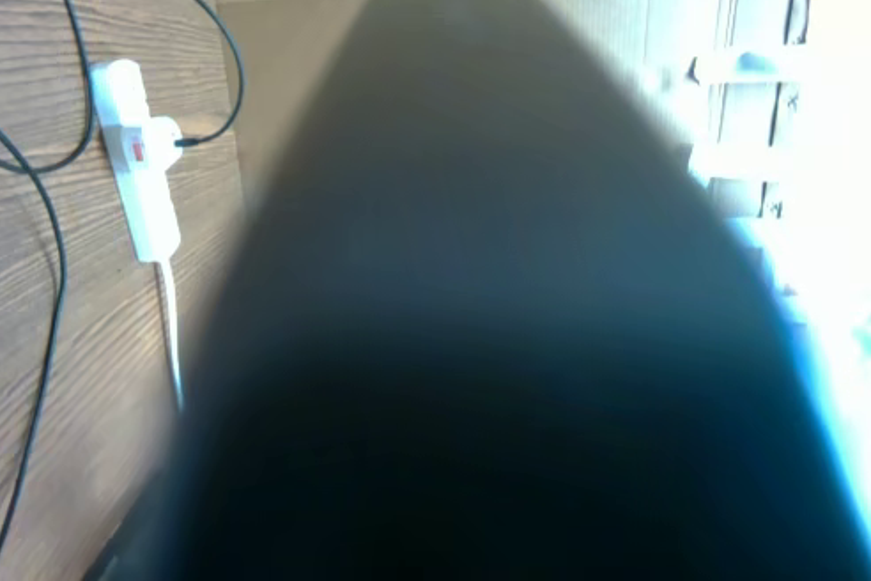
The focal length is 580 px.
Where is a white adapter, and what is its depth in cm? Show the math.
Position in the image: (142, 137)
Edges: (121, 60), (174, 250)
Size in the image = sqrt((174 - 121)^2 + (250 - 60)^2) = 197 px
Physical size ≈ 20.4 cm
Distance = focal length * physical size / size in the image = 580 * 20.4 / 197 = 60.1 cm
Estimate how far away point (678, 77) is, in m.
0.85
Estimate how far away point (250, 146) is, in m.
0.94
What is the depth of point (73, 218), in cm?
51.2
